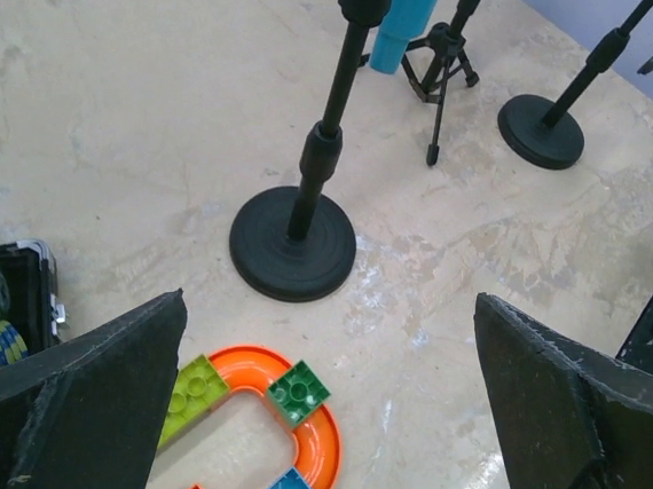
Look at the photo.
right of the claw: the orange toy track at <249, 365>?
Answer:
No
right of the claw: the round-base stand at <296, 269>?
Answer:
No
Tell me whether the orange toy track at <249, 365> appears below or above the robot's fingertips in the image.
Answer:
Below
